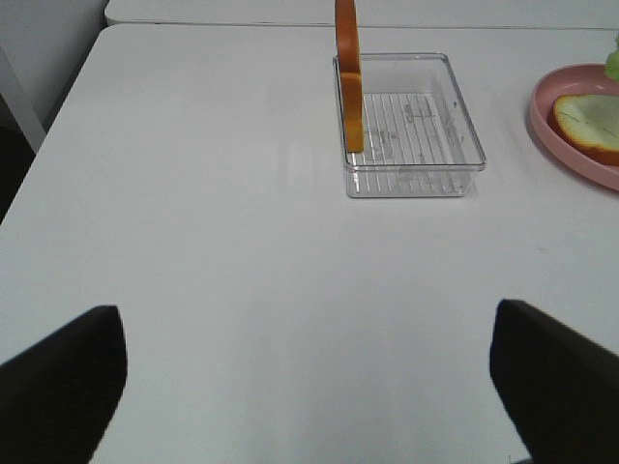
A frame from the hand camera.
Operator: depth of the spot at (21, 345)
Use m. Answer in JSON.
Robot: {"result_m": 0.372}
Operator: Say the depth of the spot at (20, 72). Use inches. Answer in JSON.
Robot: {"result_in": 21.6}
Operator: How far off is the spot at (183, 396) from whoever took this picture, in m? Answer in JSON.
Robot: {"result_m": 0.348}
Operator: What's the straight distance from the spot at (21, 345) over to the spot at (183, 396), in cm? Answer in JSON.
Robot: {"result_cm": 13.6}
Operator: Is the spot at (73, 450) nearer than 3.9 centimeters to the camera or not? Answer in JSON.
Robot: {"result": false}
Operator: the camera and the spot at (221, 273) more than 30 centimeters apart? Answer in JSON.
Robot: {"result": true}
